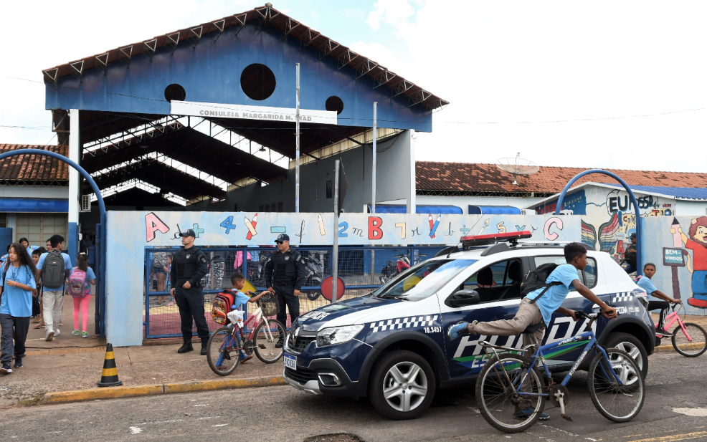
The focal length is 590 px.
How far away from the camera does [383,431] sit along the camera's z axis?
218 inches

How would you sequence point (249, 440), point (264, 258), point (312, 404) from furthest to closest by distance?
point (264, 258) → point (312, 404) → point (249, 440)

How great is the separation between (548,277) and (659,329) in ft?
16.9

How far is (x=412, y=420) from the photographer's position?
5.88 metres

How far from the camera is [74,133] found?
19.5m

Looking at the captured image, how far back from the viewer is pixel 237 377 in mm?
7949

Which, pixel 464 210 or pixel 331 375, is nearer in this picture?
pixel 331 375

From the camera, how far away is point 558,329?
6.50 m

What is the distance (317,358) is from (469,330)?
59.4 inches

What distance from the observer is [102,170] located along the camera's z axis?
1567 inches

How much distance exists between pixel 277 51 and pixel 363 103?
156 inches

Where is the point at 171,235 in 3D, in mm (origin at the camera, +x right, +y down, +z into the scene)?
(-3380, 266, 10891)

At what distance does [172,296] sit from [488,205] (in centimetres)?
2789

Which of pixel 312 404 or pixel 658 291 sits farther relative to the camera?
pixel 658 291

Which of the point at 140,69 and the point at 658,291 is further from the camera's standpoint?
the point at 140,69

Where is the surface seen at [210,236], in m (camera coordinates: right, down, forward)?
(-2.73, 0.29, 11.20)

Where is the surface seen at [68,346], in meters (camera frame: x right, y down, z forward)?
(-5.03, 2.21, 10.38)

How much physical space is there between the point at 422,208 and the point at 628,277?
23578 mm

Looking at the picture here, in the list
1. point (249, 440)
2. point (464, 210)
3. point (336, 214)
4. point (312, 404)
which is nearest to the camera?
point (249, 440)

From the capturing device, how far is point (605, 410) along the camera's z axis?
5703mm

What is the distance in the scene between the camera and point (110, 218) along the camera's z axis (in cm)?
1048

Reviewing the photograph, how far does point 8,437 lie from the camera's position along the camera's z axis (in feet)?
18.3

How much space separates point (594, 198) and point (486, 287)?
67.9 ft
